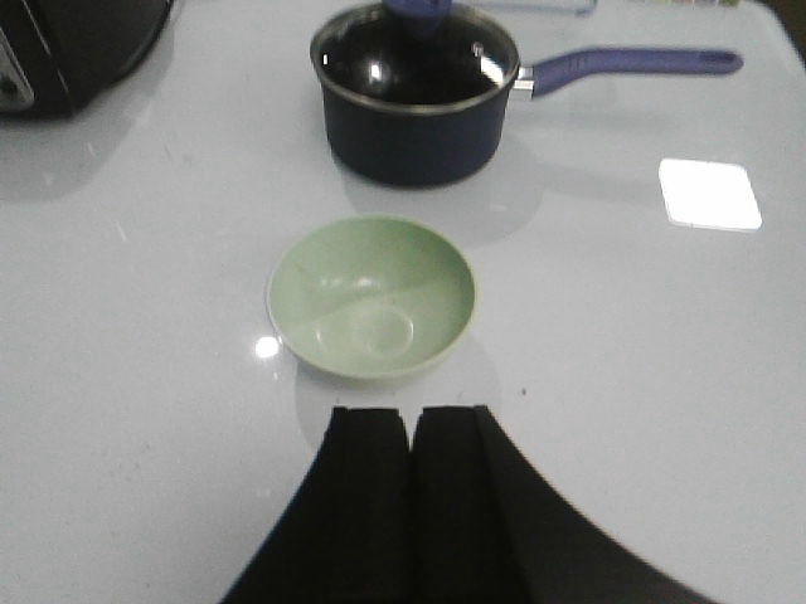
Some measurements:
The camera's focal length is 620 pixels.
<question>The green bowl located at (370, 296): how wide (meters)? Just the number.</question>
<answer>0.135</answer>
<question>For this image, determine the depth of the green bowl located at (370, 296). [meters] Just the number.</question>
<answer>0.467</answer>
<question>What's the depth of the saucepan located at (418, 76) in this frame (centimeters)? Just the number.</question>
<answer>50.4</answer>
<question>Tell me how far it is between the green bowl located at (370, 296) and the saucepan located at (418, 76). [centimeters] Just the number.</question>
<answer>18.5</answer>
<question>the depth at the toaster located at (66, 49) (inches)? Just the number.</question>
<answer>21.1</answer>
